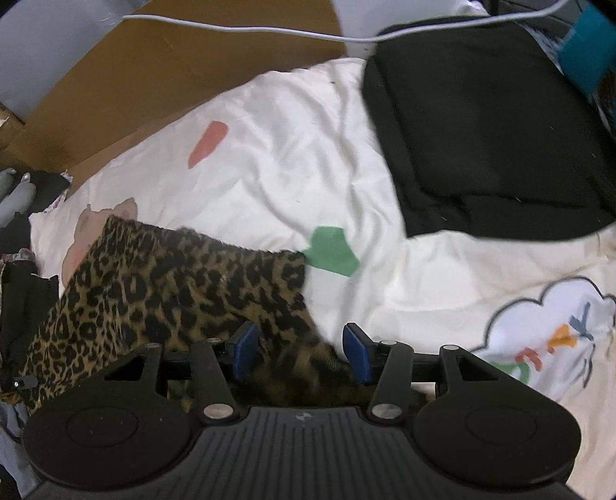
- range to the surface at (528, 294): 16.9 centimetres
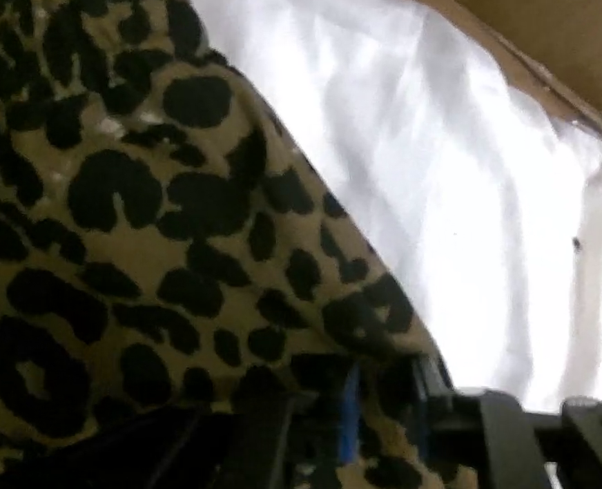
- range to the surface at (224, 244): 13.7 centimetres
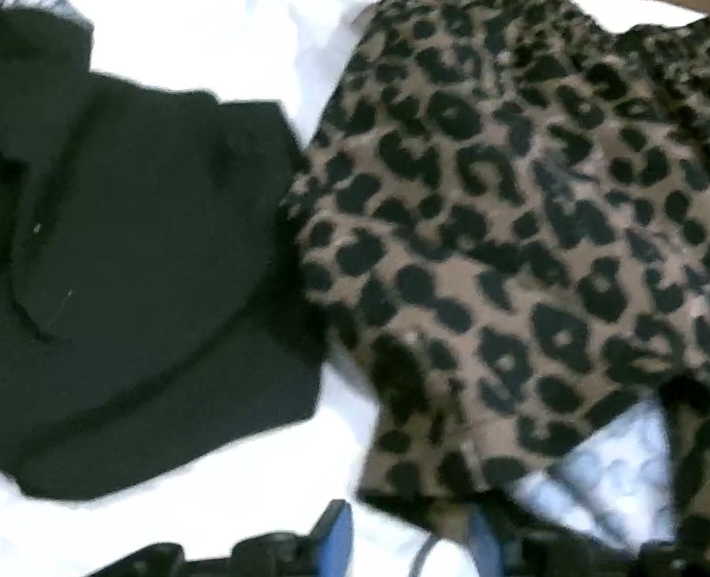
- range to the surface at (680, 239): 21.8 centimetres
